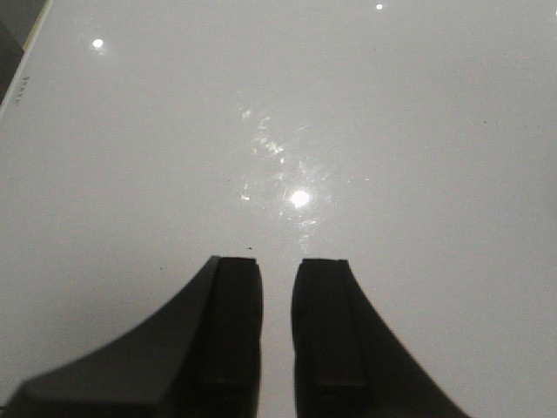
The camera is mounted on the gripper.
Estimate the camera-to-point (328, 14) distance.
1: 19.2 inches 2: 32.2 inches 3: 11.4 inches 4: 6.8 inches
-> 1
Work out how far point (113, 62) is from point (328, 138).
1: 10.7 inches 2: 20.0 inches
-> 1
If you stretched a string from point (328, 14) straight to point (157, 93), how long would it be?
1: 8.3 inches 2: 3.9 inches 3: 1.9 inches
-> 1
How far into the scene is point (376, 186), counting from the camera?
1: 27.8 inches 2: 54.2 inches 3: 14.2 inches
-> 3
